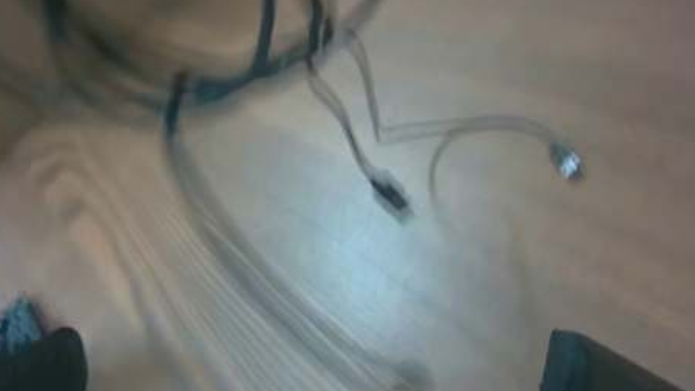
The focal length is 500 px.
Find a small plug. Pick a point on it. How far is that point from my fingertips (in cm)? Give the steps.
Where the fingertips would meet: at (321, 356), depth ≈ 9.5 cm
Small plug: at (566, 159), depth ≈ 41.7 cm
Ahead = object depth − fingertip depth = 41.7 − 9.5 = 32.2 cm
Right of the fingertips ≈ 20.4 cm
Down from the fingertips ≈ -4.5 cm
Straight-line distance = √(ahead² + right² + down²) = √(32.2² + 20.4² + (-4.5)²) = 38.4 cm
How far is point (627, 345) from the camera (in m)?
0.323
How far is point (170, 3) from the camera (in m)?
0.958
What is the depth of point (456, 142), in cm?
47.7
